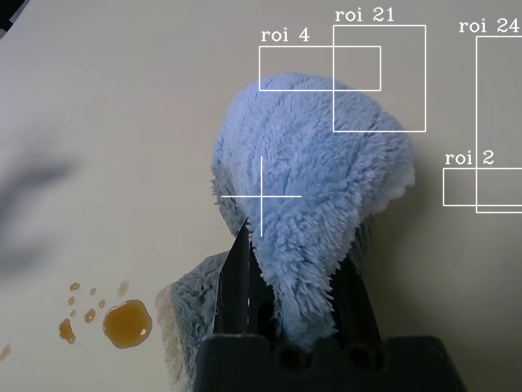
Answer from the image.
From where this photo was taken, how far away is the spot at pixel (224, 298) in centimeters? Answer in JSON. {"answer_cm": 8.0}
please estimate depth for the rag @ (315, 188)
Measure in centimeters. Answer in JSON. {"answer_cm": 8.1}
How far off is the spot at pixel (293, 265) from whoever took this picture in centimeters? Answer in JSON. {"answer_cm": 7.7}
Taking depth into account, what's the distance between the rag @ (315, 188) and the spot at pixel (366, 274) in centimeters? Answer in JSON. {"answer_cm": 6.9}
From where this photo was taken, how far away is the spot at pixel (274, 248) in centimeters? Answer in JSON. {"answer_cm": 7.9}
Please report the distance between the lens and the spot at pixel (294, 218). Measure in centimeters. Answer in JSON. {"answer_cm": 7.9}
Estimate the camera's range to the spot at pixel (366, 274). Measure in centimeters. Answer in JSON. {"answer_cm": 13.2}
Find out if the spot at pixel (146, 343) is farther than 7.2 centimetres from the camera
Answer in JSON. {"answer": true}
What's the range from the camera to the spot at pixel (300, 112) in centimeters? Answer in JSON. {"answer_cm": 8.9}
